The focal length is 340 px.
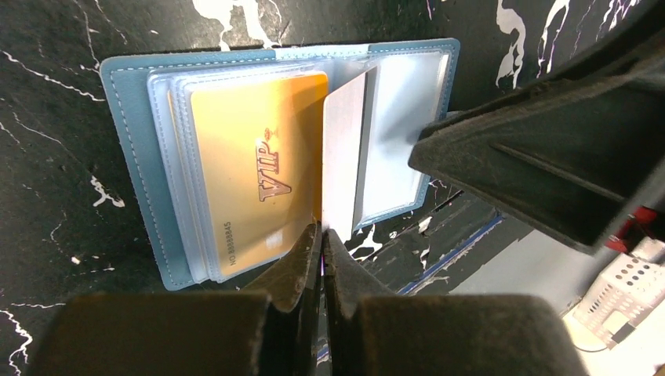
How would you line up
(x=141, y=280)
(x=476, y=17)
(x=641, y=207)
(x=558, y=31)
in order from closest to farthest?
1. (x=641, y=207)
2. (x=141, y=280)
3. (x=476, y=17)
4. (x=558, y=31)

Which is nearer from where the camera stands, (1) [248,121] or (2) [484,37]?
(1) [248,121]

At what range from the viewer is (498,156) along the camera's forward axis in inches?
5.58

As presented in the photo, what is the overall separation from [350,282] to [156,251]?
0.097m

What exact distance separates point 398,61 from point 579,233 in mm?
104

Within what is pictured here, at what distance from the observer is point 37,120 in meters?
0.105

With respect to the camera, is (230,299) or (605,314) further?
(605,314)

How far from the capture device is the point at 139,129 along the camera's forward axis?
0.113 m

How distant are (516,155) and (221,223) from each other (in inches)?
4.90

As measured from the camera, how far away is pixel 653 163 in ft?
0.371

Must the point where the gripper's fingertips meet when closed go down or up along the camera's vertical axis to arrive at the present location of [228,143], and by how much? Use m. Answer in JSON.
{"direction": "up", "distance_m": 0.036}

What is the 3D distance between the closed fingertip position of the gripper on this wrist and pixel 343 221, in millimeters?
23

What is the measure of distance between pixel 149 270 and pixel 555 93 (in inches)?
7.14

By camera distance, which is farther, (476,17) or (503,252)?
(503,252)

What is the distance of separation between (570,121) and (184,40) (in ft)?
0.467

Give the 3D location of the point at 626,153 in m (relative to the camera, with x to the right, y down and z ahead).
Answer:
(0.108, -0.014, 0.121)

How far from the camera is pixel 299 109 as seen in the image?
0.136 metres

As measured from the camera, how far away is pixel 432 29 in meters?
0.163

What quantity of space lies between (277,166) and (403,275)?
170 millimetres

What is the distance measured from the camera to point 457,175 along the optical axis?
152 millimetres

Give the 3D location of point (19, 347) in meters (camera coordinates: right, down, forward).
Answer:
(-0.127, 0.065, 0.139)

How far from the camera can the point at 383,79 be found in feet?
0.510

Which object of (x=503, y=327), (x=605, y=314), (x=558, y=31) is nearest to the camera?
(x=503, y=327)

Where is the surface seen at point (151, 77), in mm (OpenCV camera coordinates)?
(-57, -37, 110)

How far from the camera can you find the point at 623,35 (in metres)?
0.134

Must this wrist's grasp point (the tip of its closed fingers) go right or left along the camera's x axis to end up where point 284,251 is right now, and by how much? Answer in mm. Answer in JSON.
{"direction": "left", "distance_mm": 18}

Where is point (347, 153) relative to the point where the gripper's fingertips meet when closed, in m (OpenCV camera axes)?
(0.012, -0.035, 0.005)
